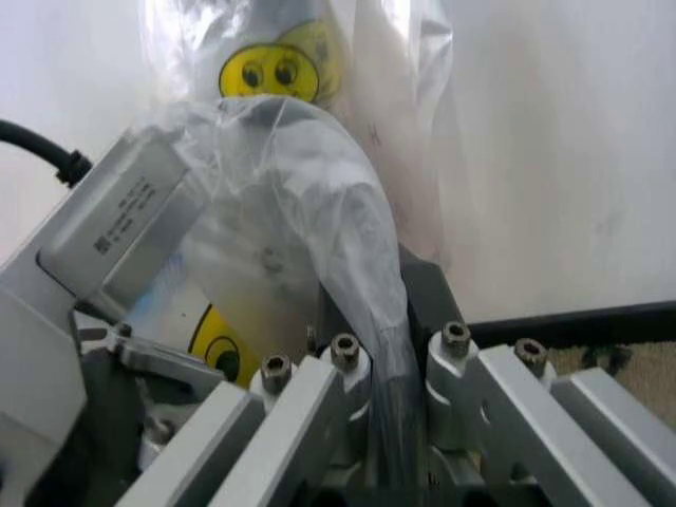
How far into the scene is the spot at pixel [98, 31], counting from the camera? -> 411 millimeters.
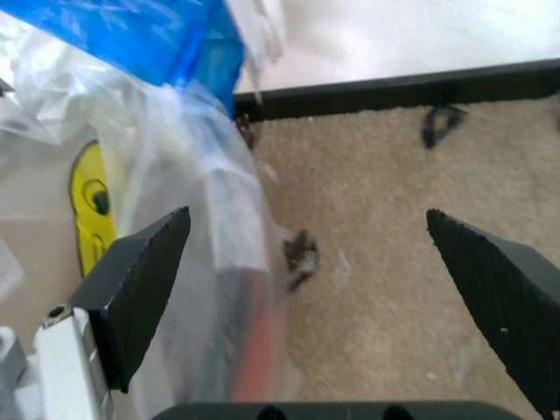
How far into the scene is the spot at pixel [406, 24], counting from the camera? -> 346 millimeters.
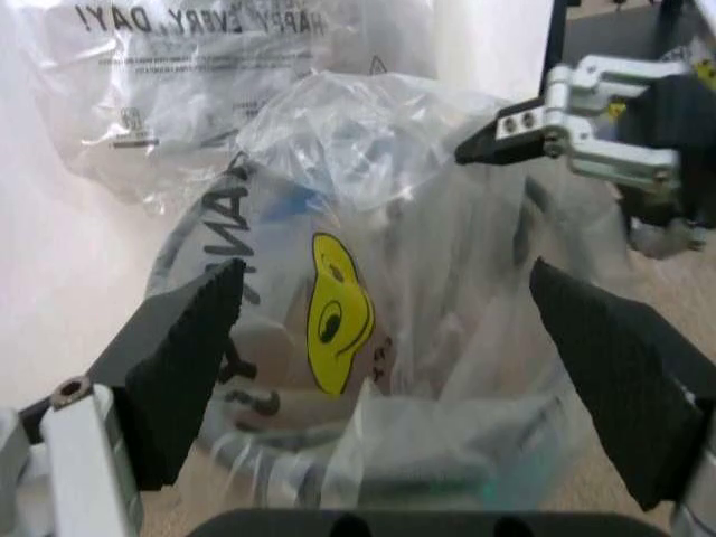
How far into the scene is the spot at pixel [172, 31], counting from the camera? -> 313 millimeters.
